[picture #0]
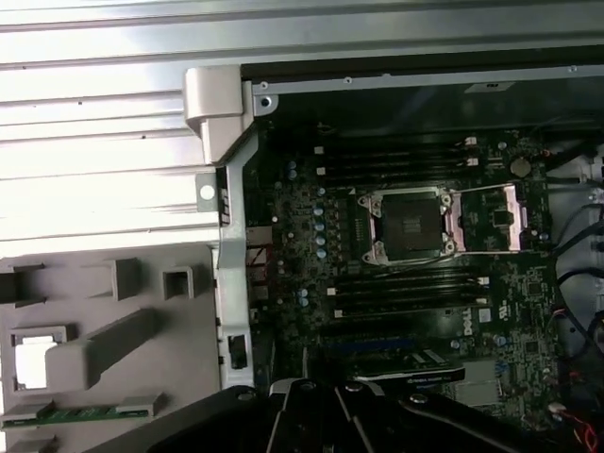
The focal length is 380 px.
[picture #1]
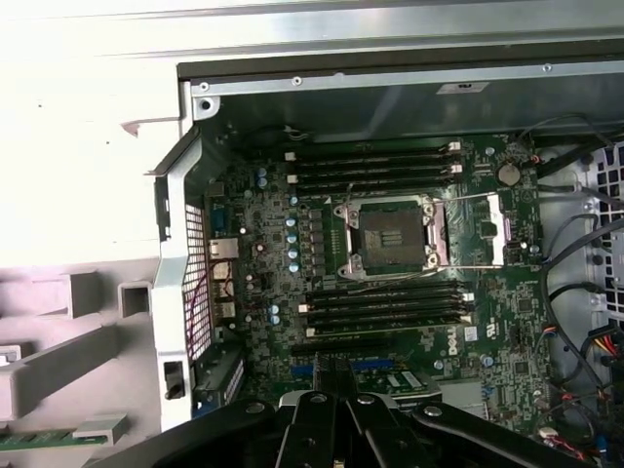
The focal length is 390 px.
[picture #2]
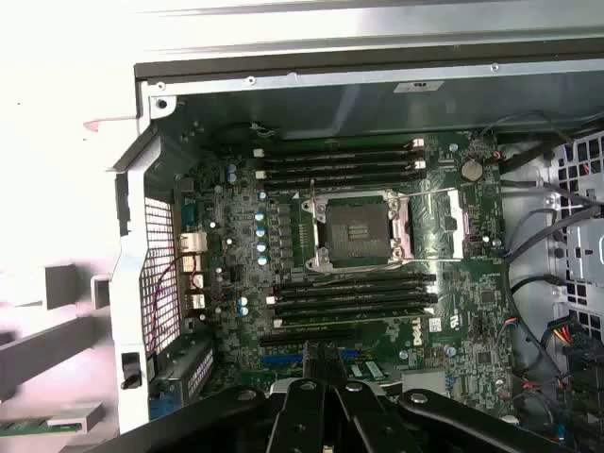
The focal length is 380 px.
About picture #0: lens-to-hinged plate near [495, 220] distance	37 cm
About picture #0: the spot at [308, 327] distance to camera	36 cm
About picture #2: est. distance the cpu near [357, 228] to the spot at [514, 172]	17 cm
